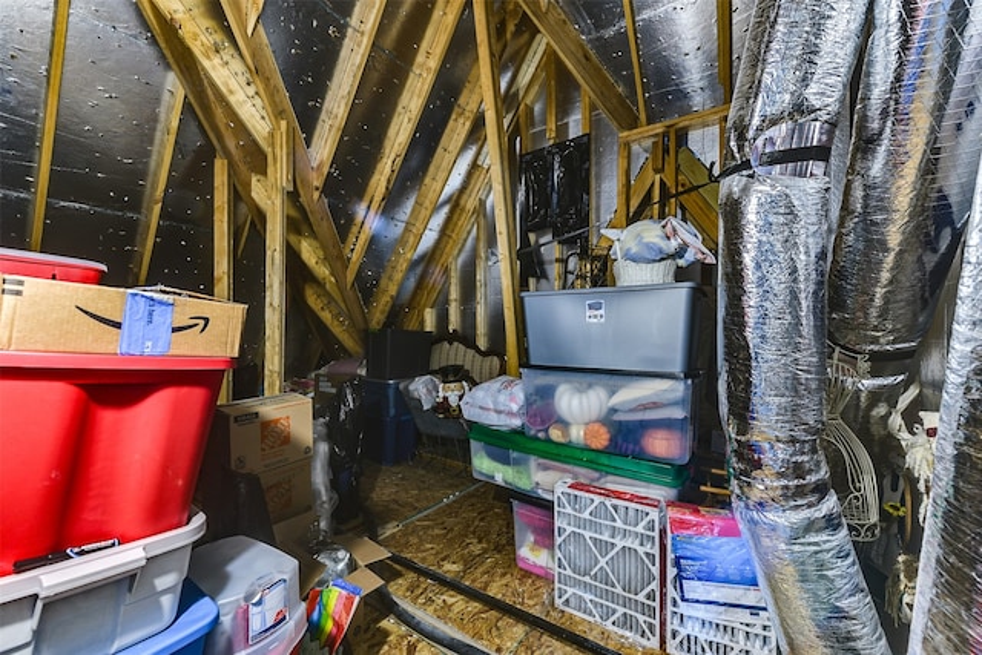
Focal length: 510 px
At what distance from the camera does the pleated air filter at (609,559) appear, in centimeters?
182.7
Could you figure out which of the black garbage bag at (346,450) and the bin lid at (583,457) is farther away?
black garbage bag
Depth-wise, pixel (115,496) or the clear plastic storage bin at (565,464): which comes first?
pixel (115,496)
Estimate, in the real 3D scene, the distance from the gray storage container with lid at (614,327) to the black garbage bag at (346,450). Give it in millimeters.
1603
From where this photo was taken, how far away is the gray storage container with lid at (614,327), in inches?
77.7
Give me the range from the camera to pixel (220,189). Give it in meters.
3.095
